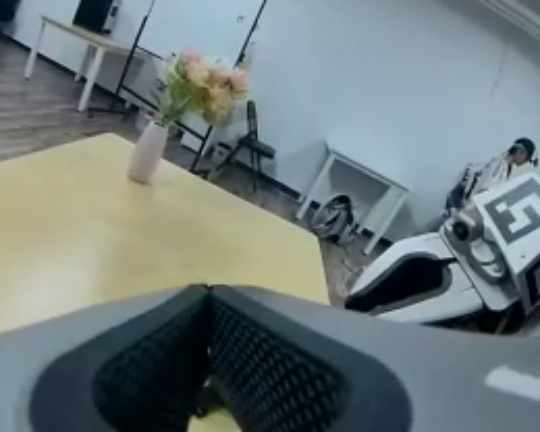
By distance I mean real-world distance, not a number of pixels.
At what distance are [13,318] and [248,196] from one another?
276.3 centimetres

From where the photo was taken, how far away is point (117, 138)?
749 millimetres

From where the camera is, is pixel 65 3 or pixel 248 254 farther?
pixel 65 3

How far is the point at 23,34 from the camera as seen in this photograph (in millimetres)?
3293

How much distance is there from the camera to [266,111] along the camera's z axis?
3351mm

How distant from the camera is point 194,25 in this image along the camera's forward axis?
2344 mm

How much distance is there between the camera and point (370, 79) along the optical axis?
3136 millimetres

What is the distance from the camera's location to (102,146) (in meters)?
0.67

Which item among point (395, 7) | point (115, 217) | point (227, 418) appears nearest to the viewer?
point (227, 418)

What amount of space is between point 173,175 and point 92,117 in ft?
8.69

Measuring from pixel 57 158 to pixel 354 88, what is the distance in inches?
127.33

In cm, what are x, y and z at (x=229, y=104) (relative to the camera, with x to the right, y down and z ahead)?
(-7.2, -20.4, 54.9)

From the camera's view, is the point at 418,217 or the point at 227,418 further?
the point at 418,217

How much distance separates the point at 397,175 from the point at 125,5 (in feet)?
12.88

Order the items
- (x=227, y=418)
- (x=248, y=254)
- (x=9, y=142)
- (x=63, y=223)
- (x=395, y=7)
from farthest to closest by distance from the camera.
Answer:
1. (x=395, y=7)
2. (x=9, y=142)
3. (x=248, y=254)
4. (x=63, y=223)
5. (x=227, y=418)

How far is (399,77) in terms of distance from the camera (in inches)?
121.92

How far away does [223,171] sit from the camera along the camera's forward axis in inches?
129.09

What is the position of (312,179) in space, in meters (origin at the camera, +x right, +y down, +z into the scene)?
(0.478, -0.394, 3.523)

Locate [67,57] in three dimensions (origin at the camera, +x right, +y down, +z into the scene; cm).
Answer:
(-275.8, -209.9, 331.5)

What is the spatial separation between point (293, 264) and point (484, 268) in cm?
43.1

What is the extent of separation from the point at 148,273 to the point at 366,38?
11.349 ft

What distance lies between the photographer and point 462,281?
264mm

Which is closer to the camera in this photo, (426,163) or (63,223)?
(63,223)
